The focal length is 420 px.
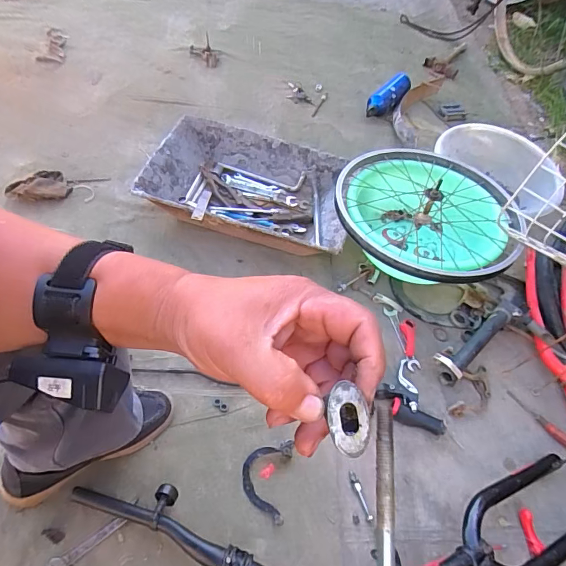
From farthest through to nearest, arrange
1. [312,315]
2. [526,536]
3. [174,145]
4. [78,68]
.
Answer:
[78,68], [174,145], [526,536], [312,315]

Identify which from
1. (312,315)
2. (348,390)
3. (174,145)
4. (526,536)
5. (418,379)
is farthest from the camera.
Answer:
(174,145)

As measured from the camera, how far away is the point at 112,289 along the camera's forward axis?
0.261 meters

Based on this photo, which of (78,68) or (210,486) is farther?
(78,68)

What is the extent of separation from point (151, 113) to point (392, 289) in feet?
2.812

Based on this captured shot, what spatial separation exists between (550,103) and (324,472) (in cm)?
134.9

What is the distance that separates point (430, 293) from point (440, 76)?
0.863m

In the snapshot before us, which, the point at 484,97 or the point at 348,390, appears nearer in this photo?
the point at 348,390

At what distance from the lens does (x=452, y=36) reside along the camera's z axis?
1539 mm

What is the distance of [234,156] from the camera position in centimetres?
109.8

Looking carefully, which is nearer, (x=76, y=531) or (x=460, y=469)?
(x=76, y=531)

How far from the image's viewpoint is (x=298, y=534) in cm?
66.1

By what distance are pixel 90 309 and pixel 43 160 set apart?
101.2 centimetres

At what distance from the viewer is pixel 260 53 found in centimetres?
141.5

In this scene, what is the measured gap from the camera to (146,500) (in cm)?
66.5

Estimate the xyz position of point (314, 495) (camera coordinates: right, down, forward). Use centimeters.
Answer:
(5.3, 35.4, 69.4)

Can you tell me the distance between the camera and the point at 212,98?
4.191 ft

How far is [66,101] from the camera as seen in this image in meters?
1.232

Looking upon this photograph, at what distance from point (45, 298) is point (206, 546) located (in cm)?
50.1

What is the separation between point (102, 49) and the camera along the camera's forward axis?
1363 millimetres

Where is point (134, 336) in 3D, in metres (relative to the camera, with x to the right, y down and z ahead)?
(-0.097, 0.035, 0.272)

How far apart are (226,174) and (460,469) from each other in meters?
0.836

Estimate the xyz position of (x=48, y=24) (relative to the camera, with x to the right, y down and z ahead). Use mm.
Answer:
(-787, -865, 1396)
